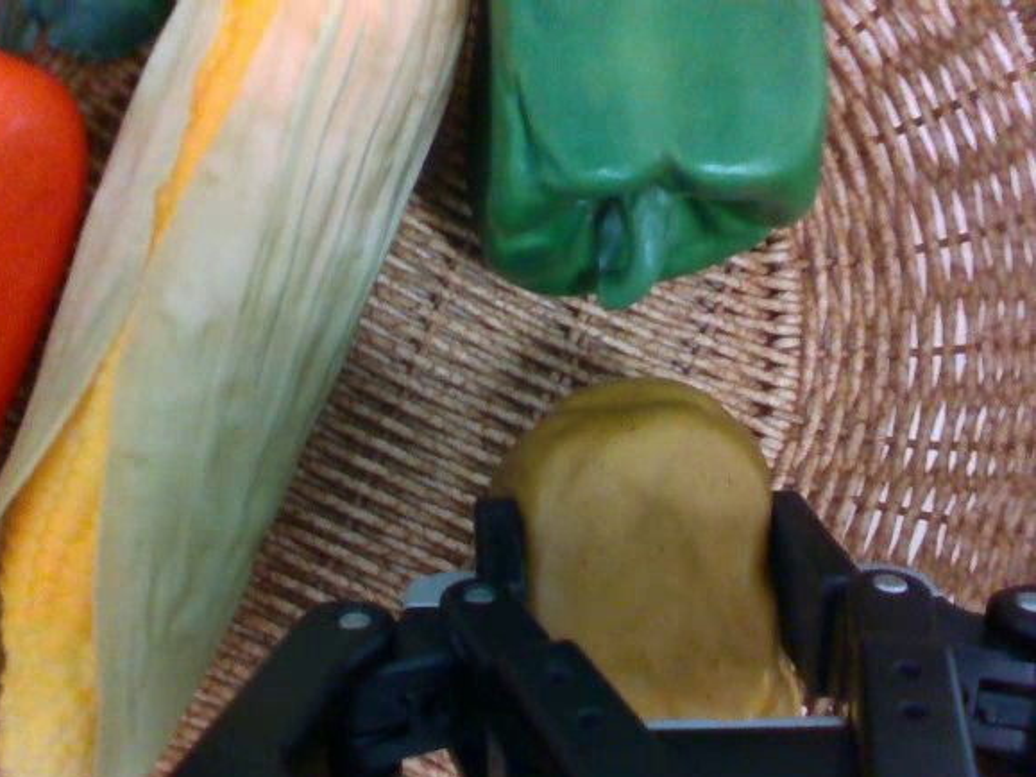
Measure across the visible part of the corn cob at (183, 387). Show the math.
Real span ≈ 4.8 cm
Edge pixels: (49, 334), (306, 437)
Span in the image = √((306 − 49)² + (437 − 334)²) = 277 px
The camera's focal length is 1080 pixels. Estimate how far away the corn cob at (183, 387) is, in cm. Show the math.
Depth = focal length × real span / span in the image = 1080 × 4.8 / 277 = 18.7 cm
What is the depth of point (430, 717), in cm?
14.6
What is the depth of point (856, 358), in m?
0.25
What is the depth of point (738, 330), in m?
0.25
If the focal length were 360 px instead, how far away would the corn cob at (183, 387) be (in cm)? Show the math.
Depth = focal length × real span / span in the image = 360 × 4.8 / 277 = 6.2 cm
